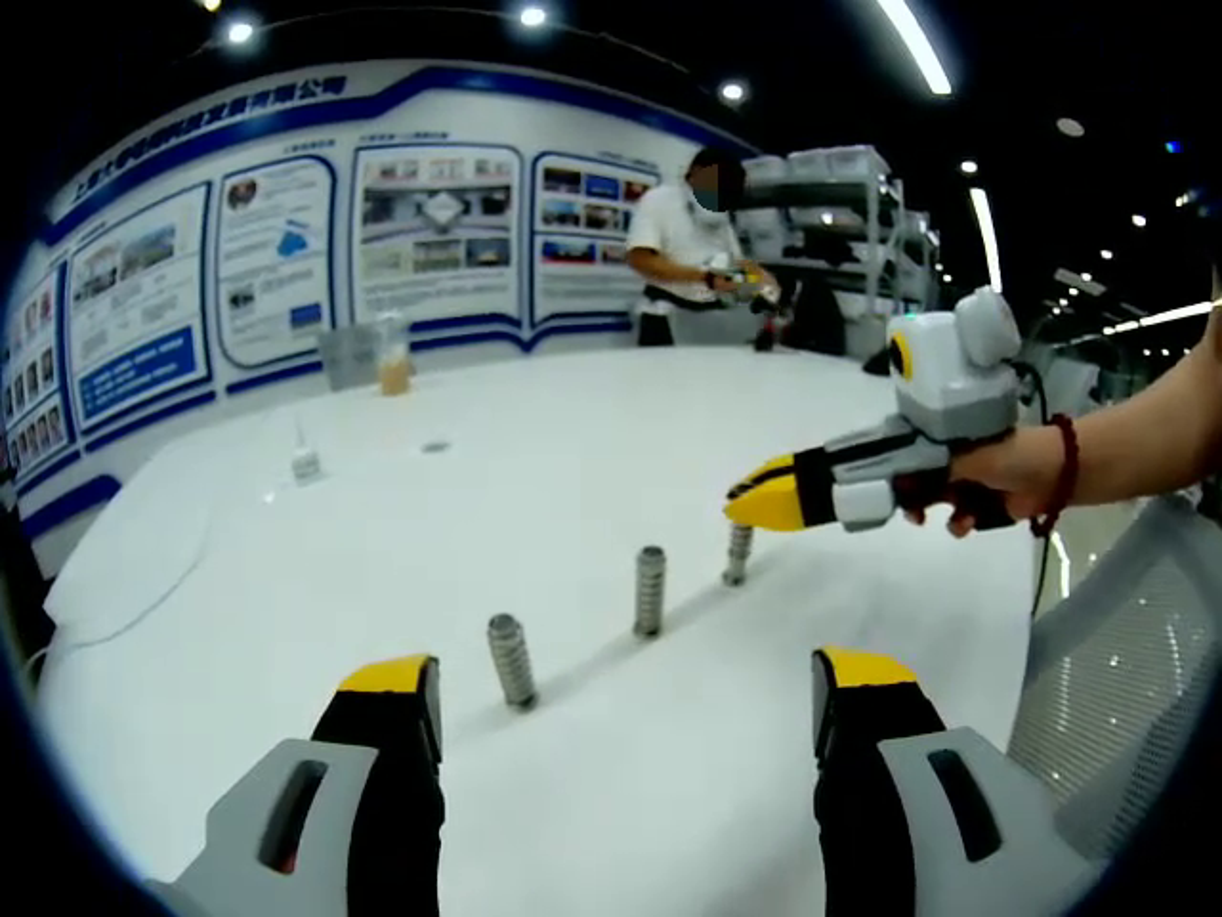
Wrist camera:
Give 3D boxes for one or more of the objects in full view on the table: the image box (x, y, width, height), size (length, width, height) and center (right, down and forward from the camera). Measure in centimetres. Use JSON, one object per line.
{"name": "metal spring", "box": [489, 613, 48, 96], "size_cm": [1.5, 0.7, 5.7], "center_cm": [-4.4, 9.3, 15.9]}
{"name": "metal spring", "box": [634, 546, 32, 92], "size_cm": [1.3, 1.2, 5.7], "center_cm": [2.0, 7.4, 20.5]}

